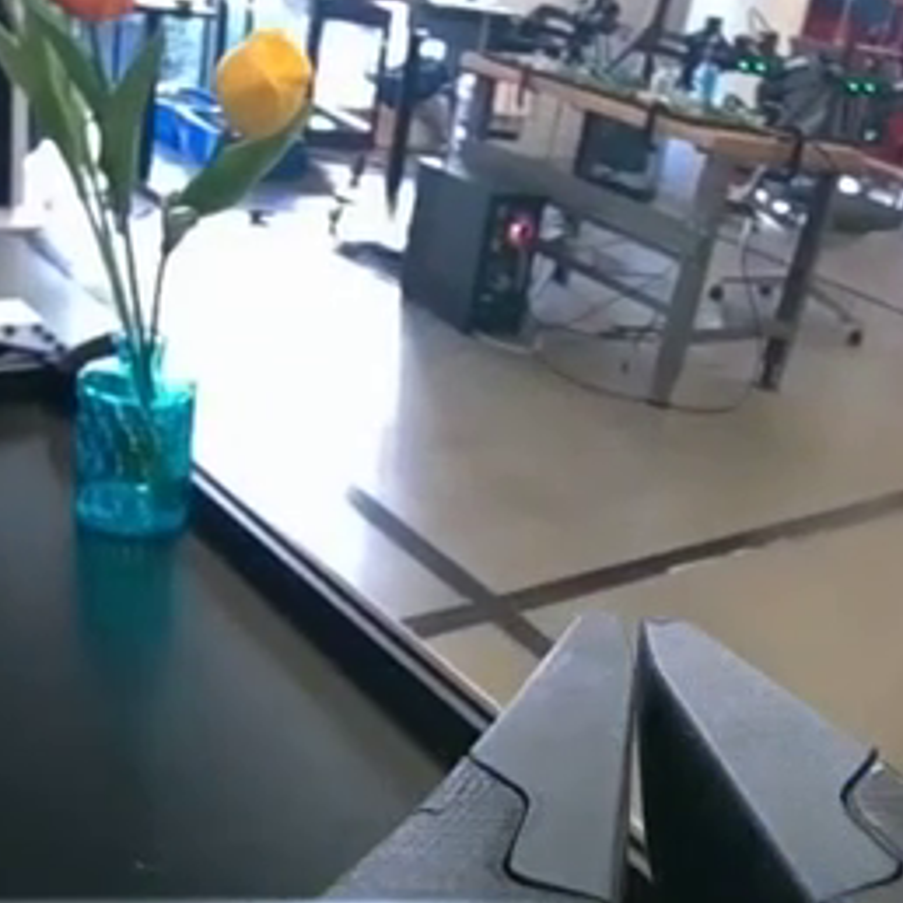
hey which is further back, the leaf at (138, 89) or the blue vase
blue vase

Any idea how far the leaf at (138, 89) is from the blue vase at (138, 404)? Report lengths in m. Leave out the unit.
0.171

What size is the blue vase along its longest edge? Report lengths in m. Leave out the unit.
0.101

Width across the blue vase, please. Report lengths in m. Leave out the unit.
0.063

